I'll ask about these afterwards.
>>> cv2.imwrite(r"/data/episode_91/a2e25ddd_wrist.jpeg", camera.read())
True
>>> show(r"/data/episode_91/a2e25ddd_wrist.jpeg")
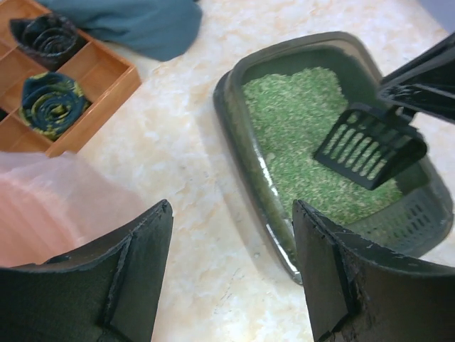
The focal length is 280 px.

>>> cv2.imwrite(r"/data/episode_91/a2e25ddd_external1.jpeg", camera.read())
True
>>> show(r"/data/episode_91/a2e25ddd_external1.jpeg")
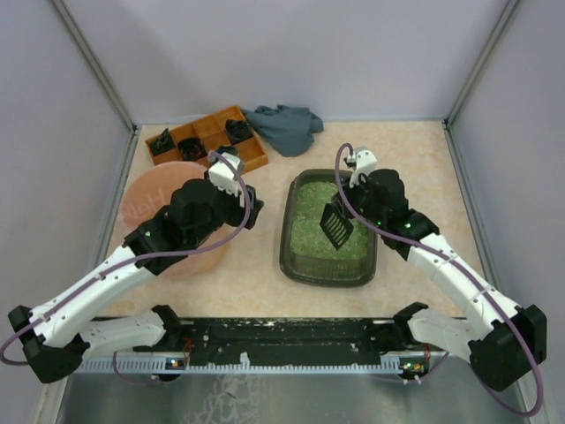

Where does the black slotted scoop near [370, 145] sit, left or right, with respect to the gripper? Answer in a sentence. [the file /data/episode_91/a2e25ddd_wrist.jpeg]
It's right for the black slotted scoop near [370, 145].

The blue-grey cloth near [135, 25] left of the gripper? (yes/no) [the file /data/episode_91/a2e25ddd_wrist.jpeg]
yes

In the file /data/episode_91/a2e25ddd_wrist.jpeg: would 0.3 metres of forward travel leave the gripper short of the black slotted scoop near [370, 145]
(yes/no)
no

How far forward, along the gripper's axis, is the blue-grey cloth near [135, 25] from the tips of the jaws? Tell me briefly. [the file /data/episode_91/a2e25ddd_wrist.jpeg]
Roughly 0.395 metres.

